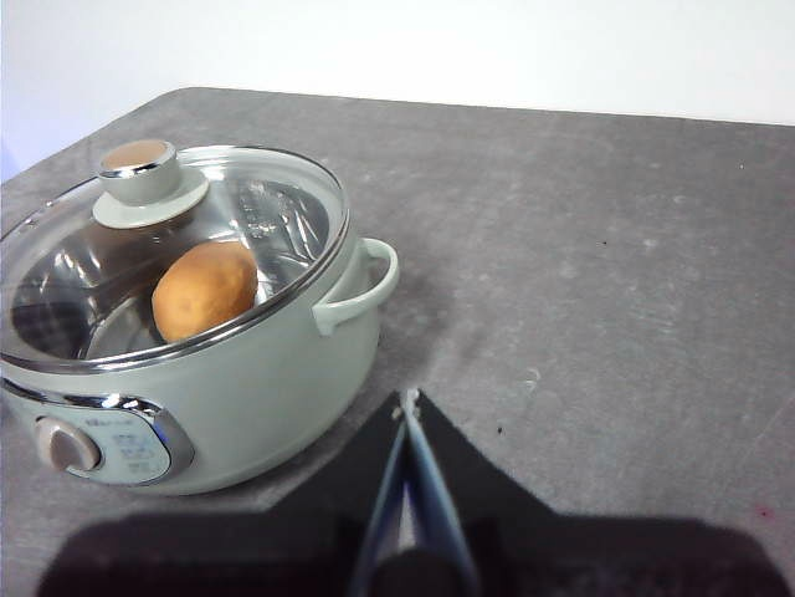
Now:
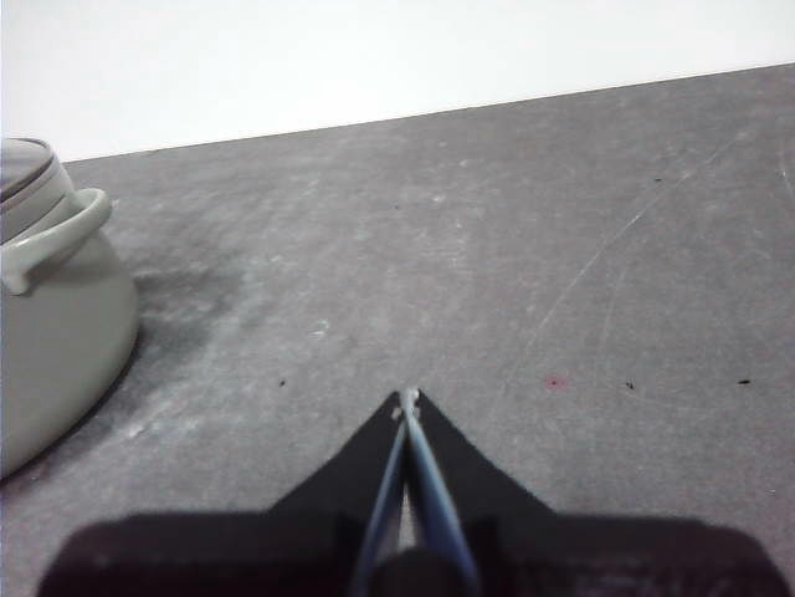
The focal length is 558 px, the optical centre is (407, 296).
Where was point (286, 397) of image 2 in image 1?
[504, 447]
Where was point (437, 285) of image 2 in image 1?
[648, 359]
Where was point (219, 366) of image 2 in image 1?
[441, 392]
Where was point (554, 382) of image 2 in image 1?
[765, 513]
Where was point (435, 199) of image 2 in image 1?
[646, 243]
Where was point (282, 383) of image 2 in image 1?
[500, 430]
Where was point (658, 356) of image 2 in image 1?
out of view
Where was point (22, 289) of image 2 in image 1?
[330, 333]
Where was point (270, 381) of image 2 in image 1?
[488, 424]
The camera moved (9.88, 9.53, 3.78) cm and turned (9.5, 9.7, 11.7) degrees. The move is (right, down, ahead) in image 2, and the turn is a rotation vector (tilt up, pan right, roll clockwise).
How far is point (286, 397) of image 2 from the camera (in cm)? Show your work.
Match in image 1: (504, 447)
Lens distortion: small
Corrected for the turn = (504, 447) rotated by (-9.5, -9.7, -11.7) degrees = (451, 533)
Disparity in x = 451 - 286 = 165 px
Pixels from centre = 451 - 407 = 44 px
Depth = (focal length * move right - pixels from centre * move ahead) / disparity = (558 * 9.88 - 44 * 3.78) / 165 = (5513.04 - 166.32) / 165 = 5346.72 / 165 = 32.4 cm
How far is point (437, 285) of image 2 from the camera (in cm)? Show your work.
Match in image 1: (648, 359)
Lens distortion: small
Corrected for the turn = (648, 359) rotated by (-9.5, -9.7, -11.7) degrees = (564, 408)
Disparity in x = 564 - 437 = 127 px
Pixels from centre = 564 - 407 = 157 px
Depth = (focal length * move right - pixels from centre * move ahead) / disparity = (558 * 9.88 - 157 * 3.78) / 127 = (5513.04 - 593.46) / 127 = 4919.58 / 127 = 38.7 cm
